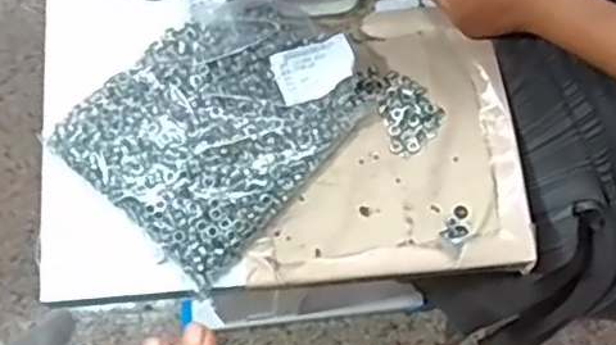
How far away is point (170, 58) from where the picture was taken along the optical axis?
637 mm

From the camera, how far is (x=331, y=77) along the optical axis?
1.999 ft

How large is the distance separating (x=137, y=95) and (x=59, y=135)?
7.2 centimetres

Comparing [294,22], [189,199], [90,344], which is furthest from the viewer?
[90,344]

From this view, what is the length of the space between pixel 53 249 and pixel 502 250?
363mm

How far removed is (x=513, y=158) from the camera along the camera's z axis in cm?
64.6

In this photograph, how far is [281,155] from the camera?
0.62 m

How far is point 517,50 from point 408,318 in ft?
2.39

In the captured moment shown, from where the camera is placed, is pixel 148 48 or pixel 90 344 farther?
pixel 90 344

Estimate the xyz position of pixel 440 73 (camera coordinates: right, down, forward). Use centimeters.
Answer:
(11.8, -8.8, 66.6)

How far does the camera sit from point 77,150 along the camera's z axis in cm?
61.2

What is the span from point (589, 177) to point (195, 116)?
35.4 cm

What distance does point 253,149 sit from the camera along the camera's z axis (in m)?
0.61

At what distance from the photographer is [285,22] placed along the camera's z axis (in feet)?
2.13

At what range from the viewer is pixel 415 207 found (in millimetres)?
626

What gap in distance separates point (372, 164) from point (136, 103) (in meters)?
0.20

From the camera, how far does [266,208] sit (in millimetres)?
603

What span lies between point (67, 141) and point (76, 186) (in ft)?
0.12

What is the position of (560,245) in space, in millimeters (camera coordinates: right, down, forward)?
(225, 65, 672)

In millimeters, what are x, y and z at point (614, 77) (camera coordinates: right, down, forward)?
(261, -81, 641)

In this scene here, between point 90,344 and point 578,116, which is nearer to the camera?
point 578,116

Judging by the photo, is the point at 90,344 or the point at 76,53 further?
the point at 90,344

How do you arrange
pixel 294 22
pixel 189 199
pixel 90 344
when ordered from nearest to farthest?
1. pixel 189 199
2. pixel 294 22
3. pixel 90 344
